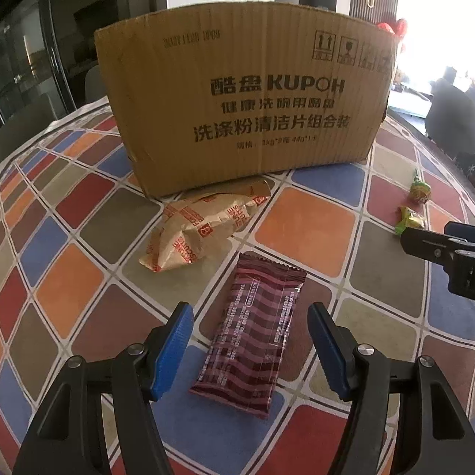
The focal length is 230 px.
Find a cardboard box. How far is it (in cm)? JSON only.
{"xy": [217, 91], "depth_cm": 11.6}
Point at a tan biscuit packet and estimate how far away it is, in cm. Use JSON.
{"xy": [194, 223], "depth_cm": 11.5}
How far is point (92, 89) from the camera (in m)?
0.40
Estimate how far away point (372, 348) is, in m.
0.07
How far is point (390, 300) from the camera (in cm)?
13.4
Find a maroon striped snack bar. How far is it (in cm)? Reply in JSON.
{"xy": [239, 371], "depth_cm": 10.7}
